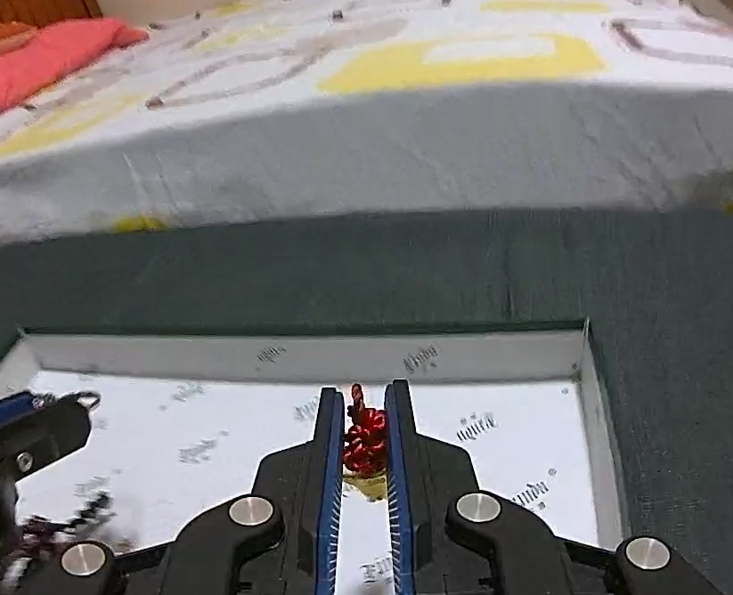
The tray at (603, 438): less than 350 millimeters from camera? True or false? true
Find the depth of point (636, 224). The depth at point (636, 224) is 356 millimeters.
Ranking point (374, 224) and point (507, 475) by distance from the camera, which comes out farther? Comparing point (507, 475) and point (374, 224), the more distant object is point (374, 224).
How far is point (429, 541) from me, looking through this camera? Looking through the camera, point (429, 541) is about 74 millimeters away.
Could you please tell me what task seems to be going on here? Picking up a small item.
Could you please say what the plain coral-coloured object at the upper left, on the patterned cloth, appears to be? It appears to be a pillow or cushion.
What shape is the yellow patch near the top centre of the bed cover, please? It is roughly a rectangular ring with a pale centre.
